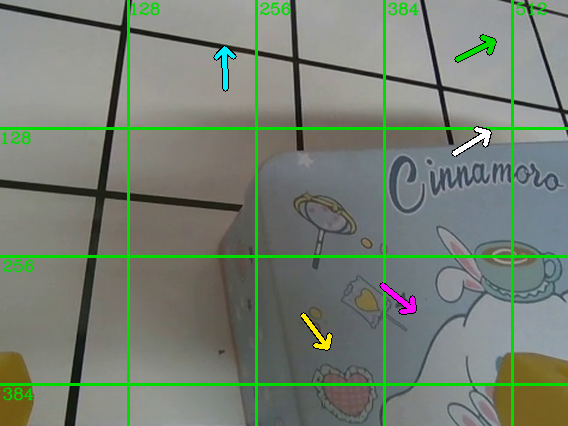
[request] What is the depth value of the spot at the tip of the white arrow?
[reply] 31.0 cm
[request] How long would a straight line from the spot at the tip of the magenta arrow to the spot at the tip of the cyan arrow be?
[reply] 18.6 cm
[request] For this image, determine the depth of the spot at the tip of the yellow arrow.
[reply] 14.3 cm
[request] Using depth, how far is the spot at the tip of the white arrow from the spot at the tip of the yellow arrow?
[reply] 22.5 cm
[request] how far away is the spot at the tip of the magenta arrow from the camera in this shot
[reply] 15.6 cm
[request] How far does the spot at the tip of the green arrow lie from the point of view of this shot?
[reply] 35.0 cm
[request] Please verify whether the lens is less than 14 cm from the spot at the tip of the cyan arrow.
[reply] no
